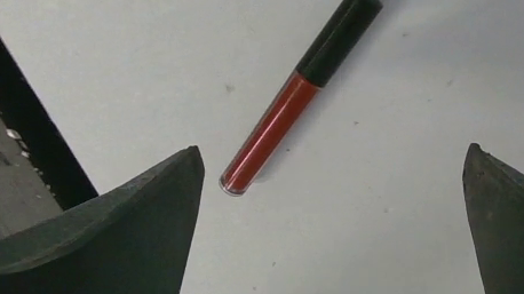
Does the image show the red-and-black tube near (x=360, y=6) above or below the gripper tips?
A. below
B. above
B.
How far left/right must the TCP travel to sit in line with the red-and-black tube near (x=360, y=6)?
0.011 meters right
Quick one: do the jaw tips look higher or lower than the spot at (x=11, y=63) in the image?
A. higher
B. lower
B.
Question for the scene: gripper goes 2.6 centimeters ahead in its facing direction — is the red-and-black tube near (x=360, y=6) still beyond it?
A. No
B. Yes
B.
